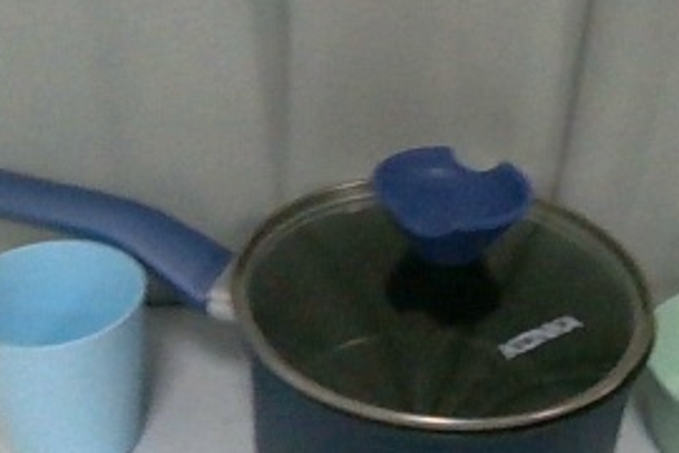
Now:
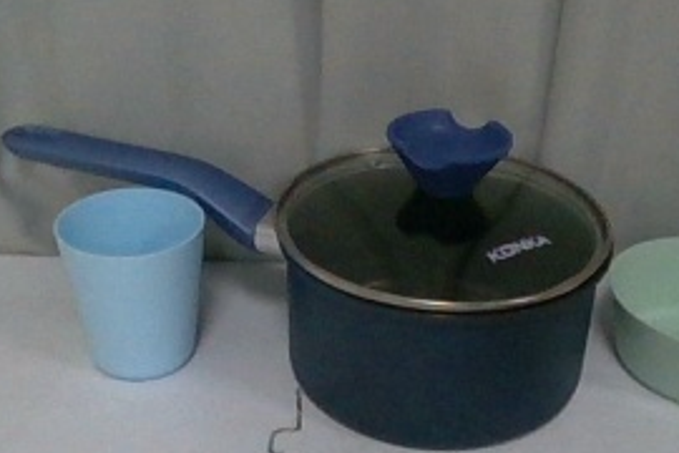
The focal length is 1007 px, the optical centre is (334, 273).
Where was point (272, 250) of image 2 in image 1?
[231, 320]
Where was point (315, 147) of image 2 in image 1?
[283, 181]
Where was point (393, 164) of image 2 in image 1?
[380, 214]
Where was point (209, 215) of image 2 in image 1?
[152, 276]
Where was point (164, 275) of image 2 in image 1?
[97, 360]
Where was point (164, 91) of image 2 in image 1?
[95, 118]
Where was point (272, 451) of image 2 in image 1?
out of view
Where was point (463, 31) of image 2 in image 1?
[467, 43]
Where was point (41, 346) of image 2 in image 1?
out of view
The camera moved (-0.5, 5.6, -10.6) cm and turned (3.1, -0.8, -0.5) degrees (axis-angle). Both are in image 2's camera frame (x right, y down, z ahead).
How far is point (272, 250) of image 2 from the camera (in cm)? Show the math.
Match in image 1: (231, 320)
Lens distortion: small
Corrected for the turn = (231, 320) rotated by (-3.1, 0.8, 0.5) degrees = (244, 374)
Shift in y = 374 - 250 = 124 px
Pixels from centre = 374 - 273 = 101 px
Depth = (focal length * move down - pixels from centre * move ahead) / shift = (1007 * 5.6 - 101 * (-10.6)) / 124 = (5639.2 - (-1070.6)) / 124 = 6709.8 / 124 = 54.1 cm
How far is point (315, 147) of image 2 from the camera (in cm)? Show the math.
Match in image 1: (283, 181)
Lens distortion: small
Corrected for the turn = (283, 181) rotated by (-3.1, 0.8, 0.5) degrees = (298, 235)
Shift in y = 235 - 147 = 88 px
Pixels from centre = 235 - 273 = -38 px
Depth = (focal length * move down - pixels from centre * move ahead) / shift = (1007 * 5.6 - (-38) * (-10.6)) / 88 = (5639.2 - 402.8) / 88 = 5236.4 / 88 = 59.5 cm
